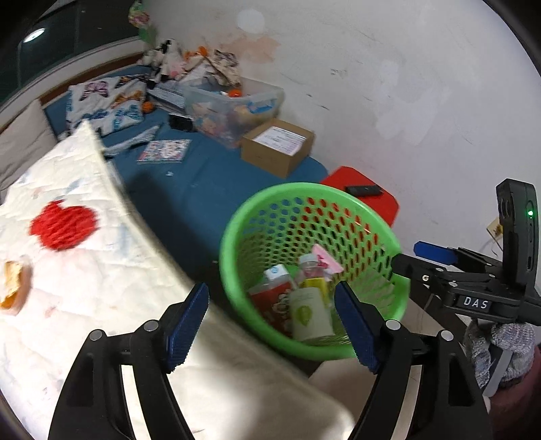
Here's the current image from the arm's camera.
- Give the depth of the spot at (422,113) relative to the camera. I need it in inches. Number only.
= 18.9
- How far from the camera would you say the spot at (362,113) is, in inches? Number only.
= 25.1
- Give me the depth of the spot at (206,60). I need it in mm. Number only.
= 801
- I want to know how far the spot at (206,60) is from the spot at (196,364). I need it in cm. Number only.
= 124.5
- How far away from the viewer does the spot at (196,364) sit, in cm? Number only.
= 13.4
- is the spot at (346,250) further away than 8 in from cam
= yes
